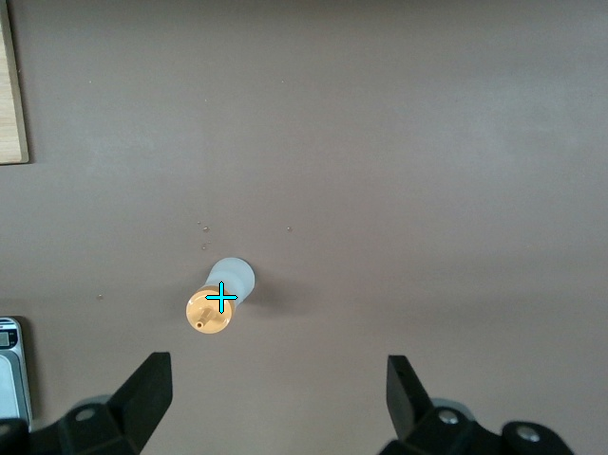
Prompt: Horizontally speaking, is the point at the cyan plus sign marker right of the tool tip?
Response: nope

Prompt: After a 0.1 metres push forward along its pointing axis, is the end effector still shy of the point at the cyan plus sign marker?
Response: yep

